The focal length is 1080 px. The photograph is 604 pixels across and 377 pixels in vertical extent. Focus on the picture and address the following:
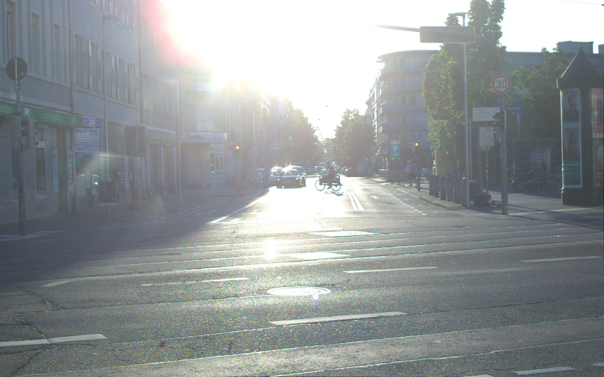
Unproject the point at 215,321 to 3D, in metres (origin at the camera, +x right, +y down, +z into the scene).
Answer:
(-0.85, 1.36, 10.82)

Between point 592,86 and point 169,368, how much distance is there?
30.8 metres

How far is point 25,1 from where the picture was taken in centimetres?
3501

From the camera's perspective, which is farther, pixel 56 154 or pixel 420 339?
pixel 56 154

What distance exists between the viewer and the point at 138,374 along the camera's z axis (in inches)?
322

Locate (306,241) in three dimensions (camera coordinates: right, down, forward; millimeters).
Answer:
(123, 1135, 21521)

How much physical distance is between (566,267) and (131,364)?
28.3 feet

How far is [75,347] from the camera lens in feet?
31.0

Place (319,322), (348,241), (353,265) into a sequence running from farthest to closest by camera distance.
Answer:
(348,241)
(353,265)
(319,322)

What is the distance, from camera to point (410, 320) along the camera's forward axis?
421 inches

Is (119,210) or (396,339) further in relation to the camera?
(119,210)

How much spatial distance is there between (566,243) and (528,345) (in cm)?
1083

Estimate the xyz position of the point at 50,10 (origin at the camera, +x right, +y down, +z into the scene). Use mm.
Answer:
(-8780, -6105, 37946)

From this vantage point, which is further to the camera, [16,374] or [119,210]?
[119,210]

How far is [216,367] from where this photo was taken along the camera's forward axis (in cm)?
837

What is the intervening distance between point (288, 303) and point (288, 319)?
1.09m

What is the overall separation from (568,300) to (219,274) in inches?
205

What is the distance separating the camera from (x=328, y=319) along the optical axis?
10.9 m

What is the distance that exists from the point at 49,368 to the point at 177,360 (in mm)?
1010

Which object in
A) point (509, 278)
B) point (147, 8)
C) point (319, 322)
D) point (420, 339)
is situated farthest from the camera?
point (147, 8)

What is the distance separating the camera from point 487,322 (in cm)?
1063

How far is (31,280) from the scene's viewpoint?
15.3 meters

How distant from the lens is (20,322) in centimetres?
1105
